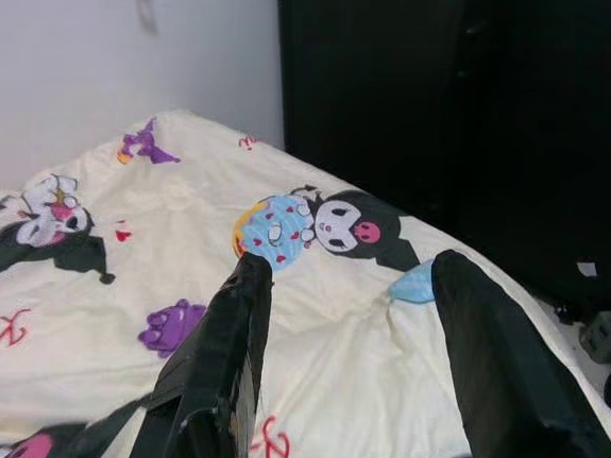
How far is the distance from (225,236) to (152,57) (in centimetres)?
46.2

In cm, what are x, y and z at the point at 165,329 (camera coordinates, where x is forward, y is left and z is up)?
(51.9, 16.8, -12.0)

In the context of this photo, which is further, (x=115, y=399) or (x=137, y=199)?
(x=137, y=199)

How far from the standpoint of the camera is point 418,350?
42.9 cm

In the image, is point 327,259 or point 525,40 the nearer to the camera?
point 327,259

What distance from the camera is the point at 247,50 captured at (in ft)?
3.439

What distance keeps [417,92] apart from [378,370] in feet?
2.209

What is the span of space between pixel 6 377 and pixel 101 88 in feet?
1.849

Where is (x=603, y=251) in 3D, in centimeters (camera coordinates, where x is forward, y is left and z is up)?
(99.8, -68.4, -5.1)

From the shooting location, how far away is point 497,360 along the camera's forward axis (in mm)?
72

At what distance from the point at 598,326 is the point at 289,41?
1021 mm

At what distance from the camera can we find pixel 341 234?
637mm

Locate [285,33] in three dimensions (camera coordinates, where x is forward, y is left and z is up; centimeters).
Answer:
(107.6, 5.1, 48.4)

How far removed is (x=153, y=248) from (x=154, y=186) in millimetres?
145

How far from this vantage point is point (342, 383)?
40.9 centimetres

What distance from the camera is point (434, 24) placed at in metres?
0.826

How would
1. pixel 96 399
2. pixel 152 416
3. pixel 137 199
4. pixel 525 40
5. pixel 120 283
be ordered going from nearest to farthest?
pixel 152 416, pixel 96 399, pixel 120 283, pixel 137 199, pixel 525 40

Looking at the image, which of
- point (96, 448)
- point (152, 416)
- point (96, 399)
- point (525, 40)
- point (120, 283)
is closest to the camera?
point (152, 416)

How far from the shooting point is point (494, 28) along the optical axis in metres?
0.870

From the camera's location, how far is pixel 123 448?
1.187 feet

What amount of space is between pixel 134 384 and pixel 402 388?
0.277 metres

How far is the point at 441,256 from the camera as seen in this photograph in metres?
0.108

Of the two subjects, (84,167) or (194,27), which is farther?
(194,27)
